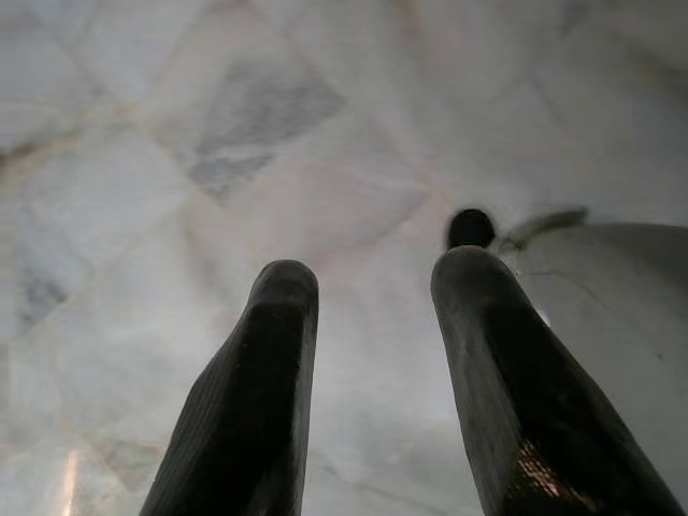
Which is at a greater distance from the camera, the point at (x=141, y=424) or the point at (x=430, y=218)?
the point at (x=141, y=424)
How far off is the point at (x=49, y=301) from whoever took this picture? Round it.
roughly 0.71 metres
How far into the scene is the pale marble floor at (x=162, y=129), counting from the camera? Round it.
roughly 0.65 metres
Measure how far the point at (x=49, y=301) and the pale marble floor at (x=162, y=129) are from each other. Round it.
roughly 0.34 metres
How far off is the point at (x=118, y=434) from the point at (x=340, y=386)? Round it.
roughly 0.38 metres
depth from camera for the point at (x=340, y=386)
Round it.
roughly 0.63 metres
is the point at (x=206, y=159) closer than 0.4 metres to the camera
Answer yes or no.
no
How long would a straight line from the point at (x=206, y=159) to the point at (x=397, y=287) be? Round it.
roughly 0.33 metres
